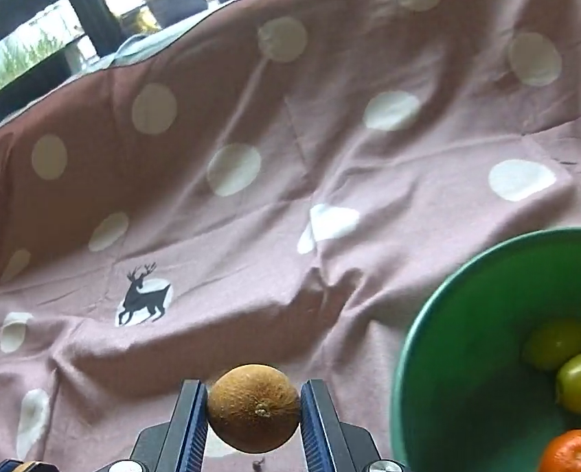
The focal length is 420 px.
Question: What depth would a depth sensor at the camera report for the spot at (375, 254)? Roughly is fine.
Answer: approx. 32 cm

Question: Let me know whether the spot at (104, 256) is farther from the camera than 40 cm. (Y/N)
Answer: Y

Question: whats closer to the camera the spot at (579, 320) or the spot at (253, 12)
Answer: the spot at (579, 320)

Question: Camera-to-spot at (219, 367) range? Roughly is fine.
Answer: approx. 31 cm

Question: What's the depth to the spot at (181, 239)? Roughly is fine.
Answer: approx. 46 cm

